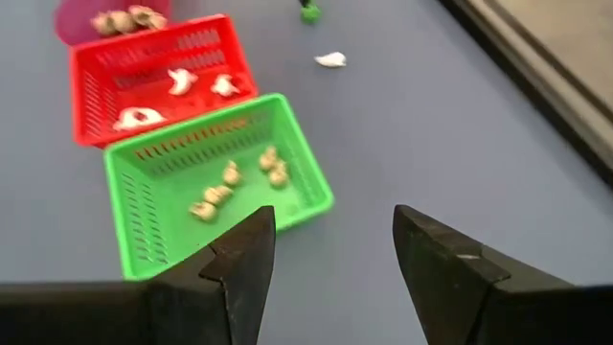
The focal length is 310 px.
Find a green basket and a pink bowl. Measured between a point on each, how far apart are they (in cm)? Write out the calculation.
Green basket: pixel (165, 164), depth ≈ 27.5 cm
Pink bowl: pixel (83, 34), depth ≈ 34.3 cm
Gap in the image plane ≈ 19.2 cm
Depth gap = 34.3 − 27.5 = 6.8 cm
Straight-line distance = √(gap in the image plane² + depth gap²) = √(19.2² + 6.8²) = 20.4 cm
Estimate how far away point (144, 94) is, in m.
0.330
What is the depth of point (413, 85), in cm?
34.7
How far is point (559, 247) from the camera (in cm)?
27.3
